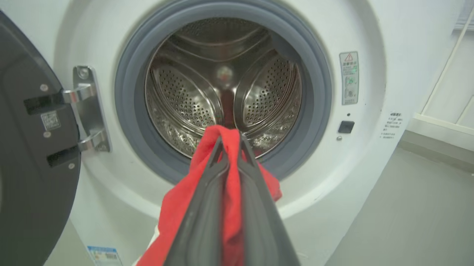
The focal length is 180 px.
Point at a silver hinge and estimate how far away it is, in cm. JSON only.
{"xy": [81, 96], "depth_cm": 24.8}
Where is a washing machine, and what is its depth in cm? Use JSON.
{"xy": [305, 72], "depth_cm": 28.4}
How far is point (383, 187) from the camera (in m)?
0.903
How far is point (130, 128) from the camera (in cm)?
29.6
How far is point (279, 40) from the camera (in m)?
0.275
